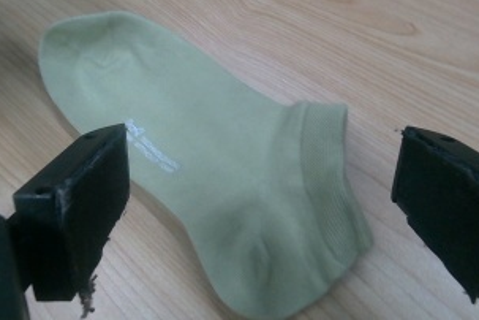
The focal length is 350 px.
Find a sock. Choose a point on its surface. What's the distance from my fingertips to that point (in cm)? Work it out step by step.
Where the fingertips would meet: at (254, 149), depth ~ 11.2 cm
Sock: at (225, 162), depth ~ 17.3 cm
Ahead = object depth - fingertip depth = 17.3 - 11.2 = 6.1 cm
Right of the fingertips ~ -1.0 cm
Down from the fingertips ~ 1.0 cm
Straight-line distance = sqrt(ahead**2 + right**2 + down**2) = sqrt(6.1**2 + (-1.0)**2 + 1.0**2) = 6.3 cm
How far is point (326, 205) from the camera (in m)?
0.139
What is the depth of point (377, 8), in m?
0.213
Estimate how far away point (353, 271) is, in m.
0.146
